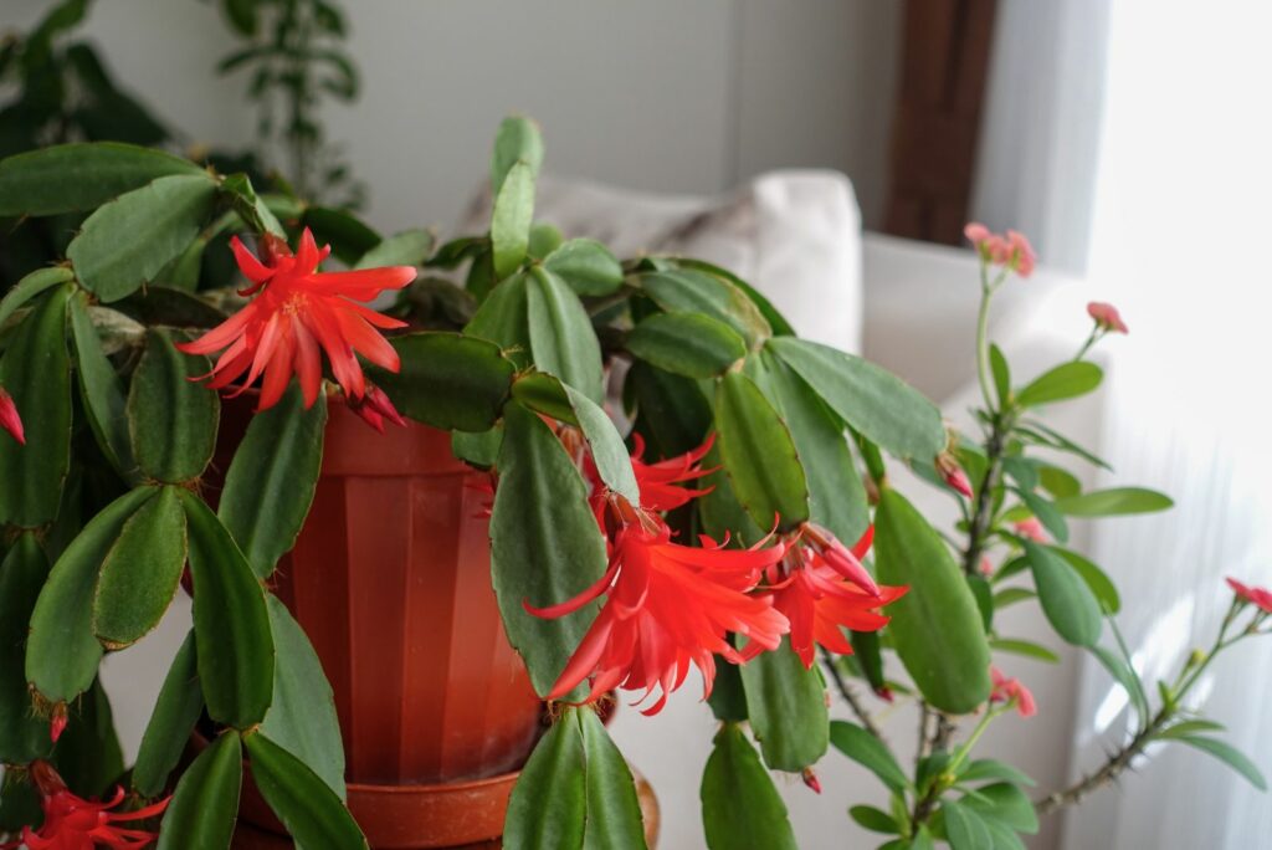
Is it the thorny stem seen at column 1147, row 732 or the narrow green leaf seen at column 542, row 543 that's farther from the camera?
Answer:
the thorny stem
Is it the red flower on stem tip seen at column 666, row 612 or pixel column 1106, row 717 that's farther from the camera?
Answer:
pixel column 1106, row 717
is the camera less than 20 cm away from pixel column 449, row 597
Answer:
no
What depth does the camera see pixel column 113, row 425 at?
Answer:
48.9 cm
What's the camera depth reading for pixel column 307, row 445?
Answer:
48.4 cm
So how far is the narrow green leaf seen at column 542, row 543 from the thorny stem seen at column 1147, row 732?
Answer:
23.7 cm
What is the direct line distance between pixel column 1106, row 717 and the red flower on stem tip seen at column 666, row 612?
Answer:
40.5 cm
